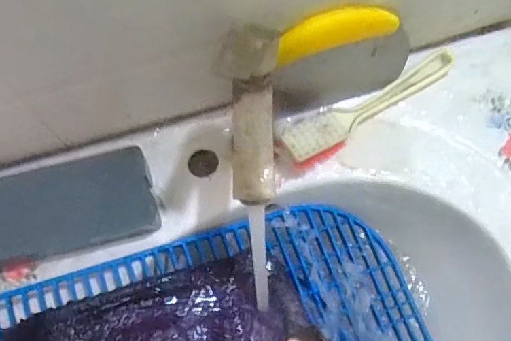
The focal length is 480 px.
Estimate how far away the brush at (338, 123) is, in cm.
46.1
